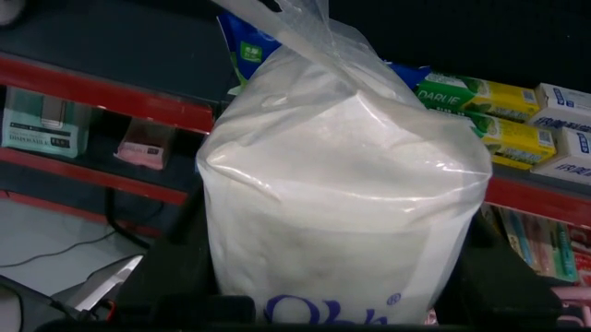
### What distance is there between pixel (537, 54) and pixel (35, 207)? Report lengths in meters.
1.689 m

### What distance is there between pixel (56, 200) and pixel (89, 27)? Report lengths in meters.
1.069 m

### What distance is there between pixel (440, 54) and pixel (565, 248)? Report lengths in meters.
0.639 m

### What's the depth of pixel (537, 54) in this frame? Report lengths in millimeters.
483 mm

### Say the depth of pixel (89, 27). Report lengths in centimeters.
43.1 cm

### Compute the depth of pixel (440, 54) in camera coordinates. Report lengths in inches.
18.5 in

